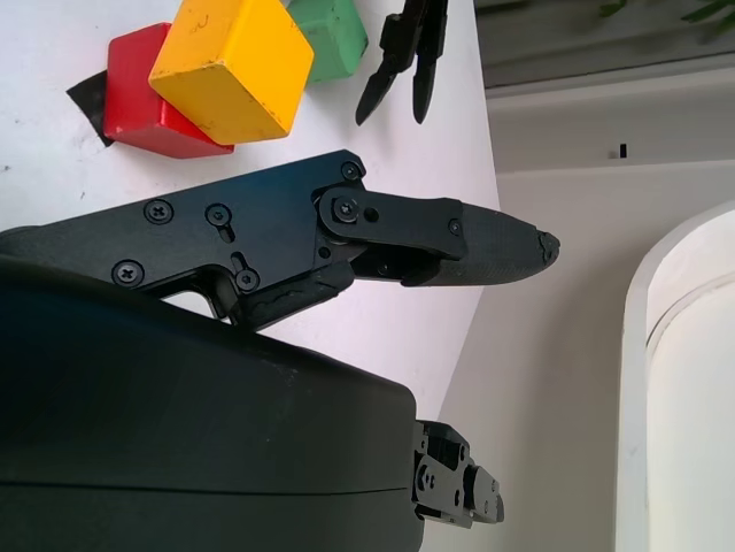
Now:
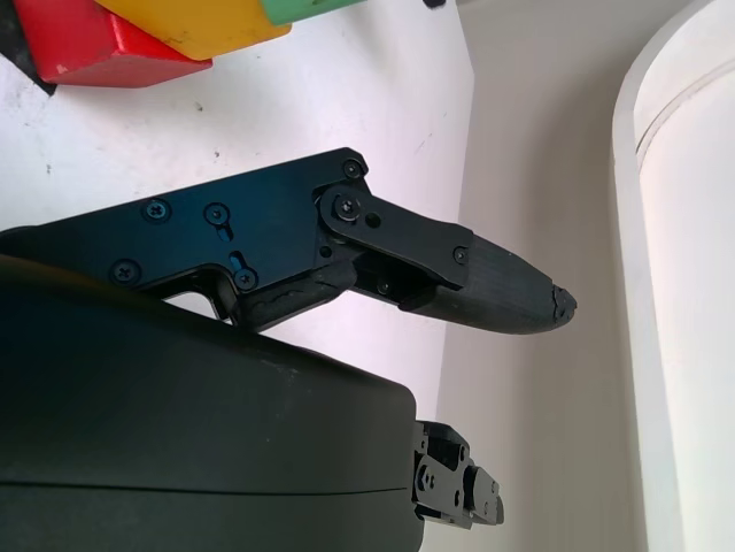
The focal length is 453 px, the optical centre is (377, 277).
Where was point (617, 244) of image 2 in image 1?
[614, 412]
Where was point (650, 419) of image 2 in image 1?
out of view
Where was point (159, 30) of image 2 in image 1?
[193, 116]
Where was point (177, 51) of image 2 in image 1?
[206, 135]
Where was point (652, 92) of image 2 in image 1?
[671, 278]
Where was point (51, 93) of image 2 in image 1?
[107, 145]
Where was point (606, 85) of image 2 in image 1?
[630, 264]
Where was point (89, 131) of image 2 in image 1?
[125, 178]
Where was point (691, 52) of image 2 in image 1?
[711, 250]
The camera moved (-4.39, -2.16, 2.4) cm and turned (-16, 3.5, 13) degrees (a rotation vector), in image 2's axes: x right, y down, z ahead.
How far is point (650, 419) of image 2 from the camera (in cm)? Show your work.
Match in image 1: out of view, so can't triangulate
Estimated depth ~ 57.2 cm
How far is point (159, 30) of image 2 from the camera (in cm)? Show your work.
Match in image 1: (193, 116)
Lens distortion: small
Without the rotation = (193, 116) rotated by (16, -3.5, -13) degrees = (77, 7)
Parallax in x = 77 - 159 = -82 px
Pixels from centre = 77 - 377 = -300 px
Depth = (focal length * move right - pixels from centre * move ahead) / parallax = (453 * (-4.39) - (-300) * 2.4) / (-82) = (-1988.67 - (-720)) / (-82) = -1268.67 / (-82) = 15.5 cm
